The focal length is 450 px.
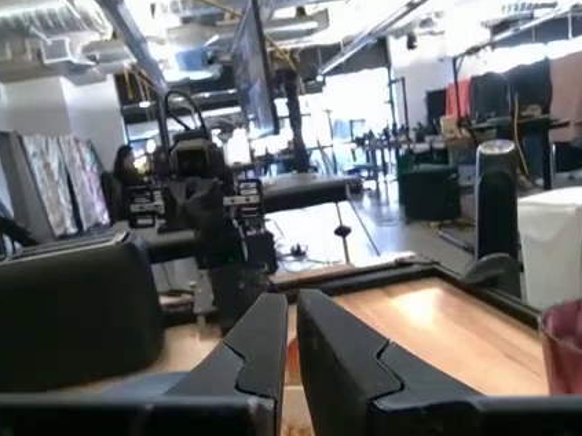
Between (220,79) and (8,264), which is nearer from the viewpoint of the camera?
(8,264)

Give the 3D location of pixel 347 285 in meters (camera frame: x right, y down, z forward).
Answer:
(0.099, 0.120, 0.806)

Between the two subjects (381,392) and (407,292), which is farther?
(407,292)

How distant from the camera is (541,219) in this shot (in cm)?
271.9

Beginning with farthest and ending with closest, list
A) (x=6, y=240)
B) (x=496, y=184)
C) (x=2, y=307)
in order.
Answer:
(x=496, y=184), (x=6, y=240), (x=2, y=307)

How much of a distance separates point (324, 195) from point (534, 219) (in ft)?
6.276

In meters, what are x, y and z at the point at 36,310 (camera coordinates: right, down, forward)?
(-0.323, 0.117, 0.535)

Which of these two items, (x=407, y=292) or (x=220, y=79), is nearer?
(x=407, y=292)

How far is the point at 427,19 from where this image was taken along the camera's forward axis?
583.0 cm

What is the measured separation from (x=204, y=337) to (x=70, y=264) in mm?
232

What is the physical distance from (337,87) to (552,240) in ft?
11.930

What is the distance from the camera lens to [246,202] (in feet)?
1.991

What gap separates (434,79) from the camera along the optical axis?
19.296 ft

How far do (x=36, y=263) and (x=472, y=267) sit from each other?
0.641m

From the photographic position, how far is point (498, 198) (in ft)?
5.479

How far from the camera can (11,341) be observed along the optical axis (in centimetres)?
53.2

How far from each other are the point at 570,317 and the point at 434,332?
0.341m

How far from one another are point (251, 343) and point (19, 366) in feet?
1.974

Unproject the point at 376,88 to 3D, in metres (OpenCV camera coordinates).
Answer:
(1.067, -1.640, 5.786)

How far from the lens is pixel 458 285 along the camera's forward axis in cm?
74.7

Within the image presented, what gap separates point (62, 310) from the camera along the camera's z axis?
54.3 centimetres

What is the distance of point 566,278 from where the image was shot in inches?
108.51

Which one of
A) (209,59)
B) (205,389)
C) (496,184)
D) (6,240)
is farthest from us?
(209,59)
